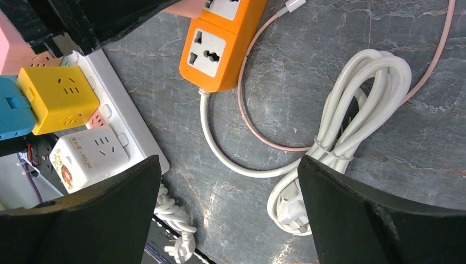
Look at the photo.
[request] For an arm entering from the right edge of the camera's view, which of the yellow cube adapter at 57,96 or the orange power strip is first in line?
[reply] The orange power strip.
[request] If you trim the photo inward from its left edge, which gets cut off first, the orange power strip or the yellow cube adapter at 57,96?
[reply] The yellow cube adapter.
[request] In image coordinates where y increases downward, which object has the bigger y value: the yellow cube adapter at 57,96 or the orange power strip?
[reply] The yellow cube adapter.
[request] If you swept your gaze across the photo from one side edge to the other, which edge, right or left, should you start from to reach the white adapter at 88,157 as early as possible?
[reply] Left.
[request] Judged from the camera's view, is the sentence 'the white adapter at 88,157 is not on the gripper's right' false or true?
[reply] True.
